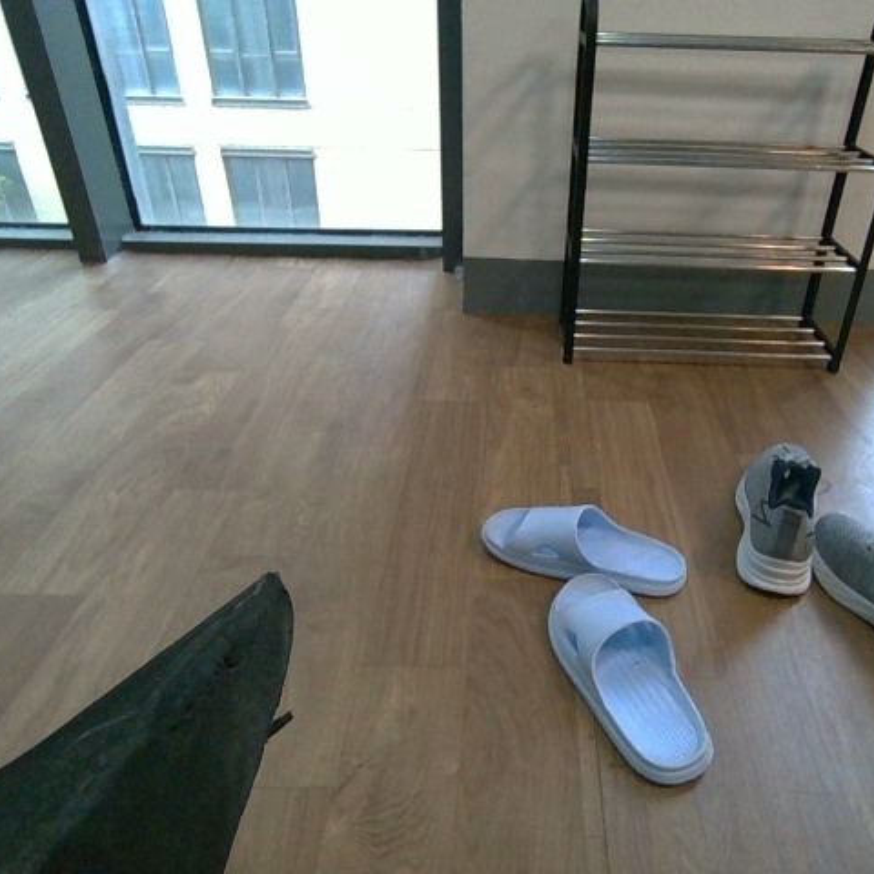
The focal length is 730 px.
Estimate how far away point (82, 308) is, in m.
1.501
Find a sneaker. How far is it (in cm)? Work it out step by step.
Pixel: (776, 490)
Edge pixels: (767, 591), (782, 444)
Size in the image = sqrt((782 - 767)**2 + (591 - 444)**2) = 148 px
True size ~ 17.2 cm
Distance from the camera = focal length * true size / size in the image = 730 * 17.2 / 148 = 84.8 cm
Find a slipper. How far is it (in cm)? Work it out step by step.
Pixel: (614, 650)
Edge pixels: (570, 583), (697, 774)
Size in the image = sqrt((697 - 570)**2 + (774 - 583)**2) = 229 px
True size ~ 21.9 cm
Distance from the camera = focal length * true size / size in the image = 730 * 21.9 / 229 = 69.8 cm
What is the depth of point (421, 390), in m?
1.214
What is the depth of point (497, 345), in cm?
136.6
